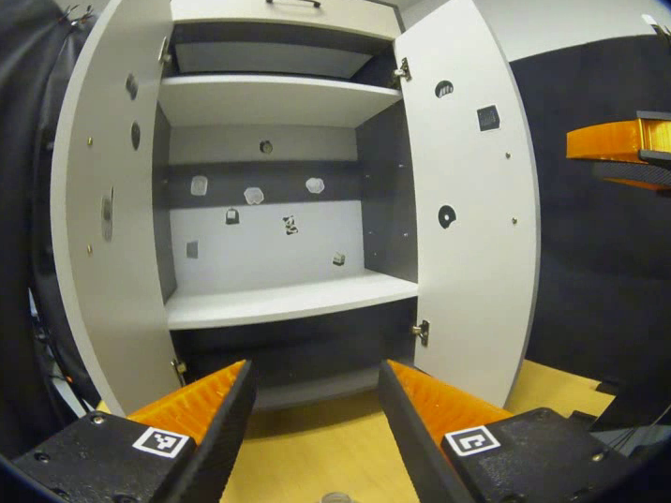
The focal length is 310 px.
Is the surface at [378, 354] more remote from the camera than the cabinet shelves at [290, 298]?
yep

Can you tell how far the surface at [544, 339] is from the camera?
Its depth is about 94.2 centimetres.

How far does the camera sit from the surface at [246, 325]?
Roughly 67.6 centimetres.

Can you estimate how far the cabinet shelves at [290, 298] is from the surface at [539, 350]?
approx 107.7 centimetres

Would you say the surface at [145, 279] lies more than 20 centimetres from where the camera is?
yep

